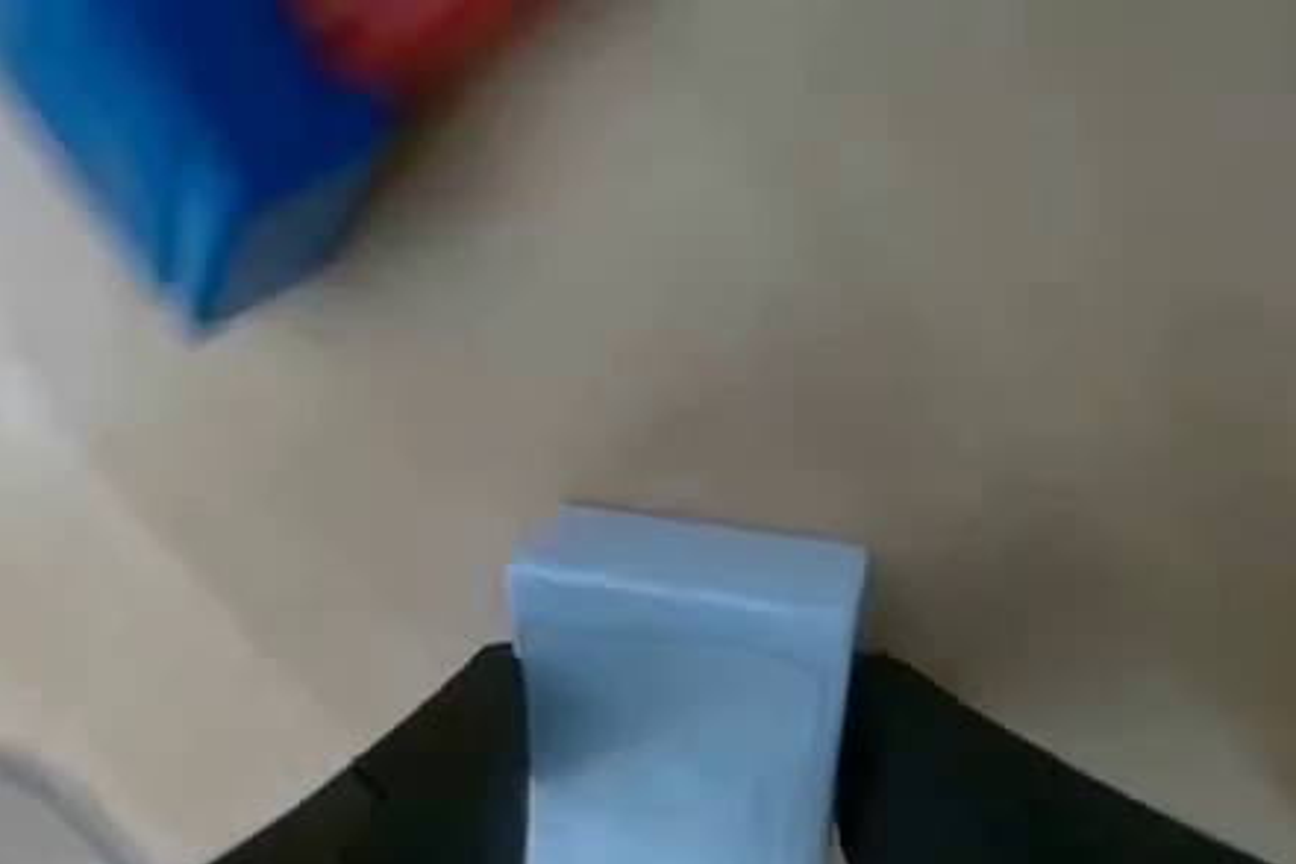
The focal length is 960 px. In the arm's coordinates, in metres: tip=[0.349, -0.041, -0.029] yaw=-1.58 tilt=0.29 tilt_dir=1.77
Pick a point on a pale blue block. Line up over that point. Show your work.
Pale blue block: pixel (686, 747)
Where the gripper would land: (694, 682)
Gap right in the image ≈ 0.002 m
Gap up in the image ≈ 0.005 m (as if seen from straight overhead; perspective puts the point's pixel below the landing spot)
Image right, in the arm's axes = (cos(yaw), sin(yaw)) = (cos(-1.58), sin(-1.58)) = (-0.009, -1.000)
Image up, in the arm's axes = (-sin(yaw), cos(yaw)) = (1.000, -0.009)
Move = gap right × image right + gap up × image up = 0.002 × (-0.009, -1.000) + 0.005 × (1.000, -0.009) = (0.005, -0.002) m
Target = tip + move = (0.349, -0.041) + (0.005, -0.002) = (0.354, -0.043) m
Distance to move = √(0.005² + (-0.002)²) = 0.005 m
Lined up before moving (within 0.02 m)? 0.005 < 0.02, so yes
